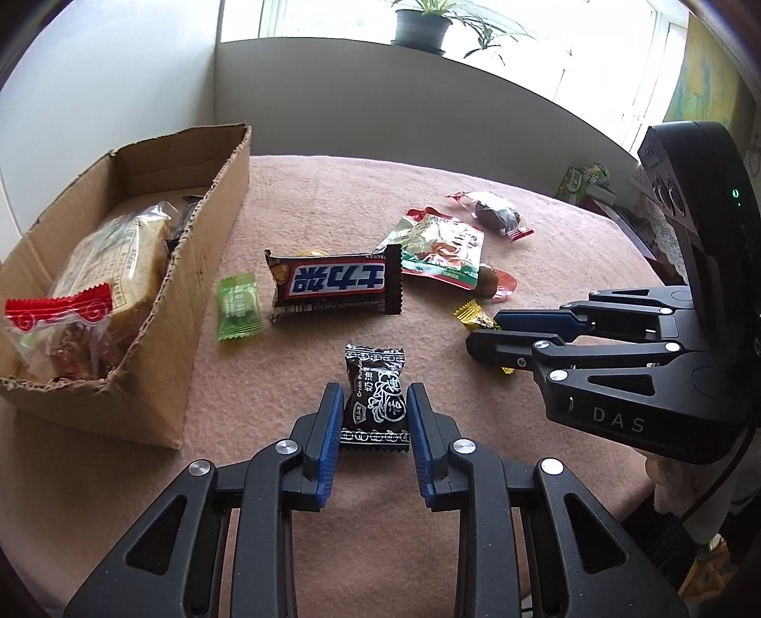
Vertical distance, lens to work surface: 125 mm.
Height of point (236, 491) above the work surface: 43 mm.
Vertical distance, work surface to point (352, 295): 15 mm.
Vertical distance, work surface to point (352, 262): 26 mm.
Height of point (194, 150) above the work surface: 41 mm.
